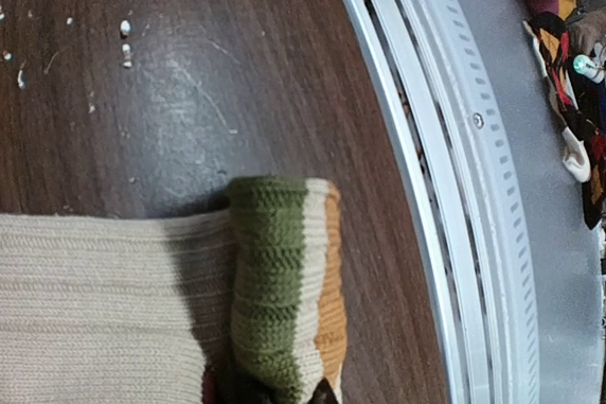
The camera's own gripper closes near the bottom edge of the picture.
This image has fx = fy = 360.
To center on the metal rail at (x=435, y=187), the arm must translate right.
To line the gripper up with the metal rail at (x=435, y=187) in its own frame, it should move 0.071 m to the right and 0.028 m up.
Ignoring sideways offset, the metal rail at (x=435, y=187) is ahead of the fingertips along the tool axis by 0.093 m.
